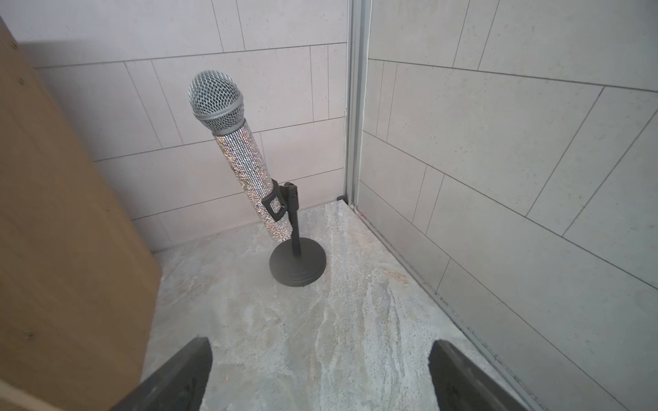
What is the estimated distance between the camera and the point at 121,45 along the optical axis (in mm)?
333

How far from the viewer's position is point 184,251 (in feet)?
1.67

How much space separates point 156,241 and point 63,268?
11.06 inches

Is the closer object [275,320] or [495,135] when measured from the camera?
[495,135]

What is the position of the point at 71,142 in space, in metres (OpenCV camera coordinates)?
(-0.324, -0.089, 0.300)

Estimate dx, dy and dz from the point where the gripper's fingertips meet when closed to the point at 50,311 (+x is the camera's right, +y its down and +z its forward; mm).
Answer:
(-252, 33, 119)

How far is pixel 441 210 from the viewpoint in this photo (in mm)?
380

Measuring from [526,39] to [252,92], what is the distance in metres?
0.39

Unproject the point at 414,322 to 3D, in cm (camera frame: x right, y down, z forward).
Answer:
(14.8, 15.7, 36.1)

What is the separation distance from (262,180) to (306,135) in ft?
0.86

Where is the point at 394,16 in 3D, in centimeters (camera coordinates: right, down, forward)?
(11.9, -29.5, 36.8)

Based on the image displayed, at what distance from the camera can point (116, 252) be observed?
13.19 inches

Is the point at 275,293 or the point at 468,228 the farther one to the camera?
the point at 275,293

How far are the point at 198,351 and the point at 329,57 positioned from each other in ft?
1.64

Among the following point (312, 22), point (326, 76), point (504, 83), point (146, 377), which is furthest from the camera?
point (326, 76)

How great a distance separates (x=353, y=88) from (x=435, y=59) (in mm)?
189

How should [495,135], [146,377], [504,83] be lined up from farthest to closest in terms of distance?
[146,377] → [495,135] → [504,83]

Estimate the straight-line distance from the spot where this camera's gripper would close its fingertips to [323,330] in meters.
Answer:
0.29

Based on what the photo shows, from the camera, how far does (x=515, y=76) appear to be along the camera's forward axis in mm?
244

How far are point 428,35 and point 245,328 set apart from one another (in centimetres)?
48.8

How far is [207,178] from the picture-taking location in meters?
0.48

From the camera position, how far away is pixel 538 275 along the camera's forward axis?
0.26 meters

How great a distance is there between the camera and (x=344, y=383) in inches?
11.99

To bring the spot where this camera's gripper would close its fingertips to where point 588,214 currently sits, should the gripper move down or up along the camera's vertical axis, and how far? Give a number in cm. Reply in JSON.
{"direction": "up", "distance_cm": 5.1}

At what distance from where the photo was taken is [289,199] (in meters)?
0.35

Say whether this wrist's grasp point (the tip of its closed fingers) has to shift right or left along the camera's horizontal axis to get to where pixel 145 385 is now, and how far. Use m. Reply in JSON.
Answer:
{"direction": "left", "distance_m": 0.051}

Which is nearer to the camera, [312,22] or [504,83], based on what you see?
[504,83]
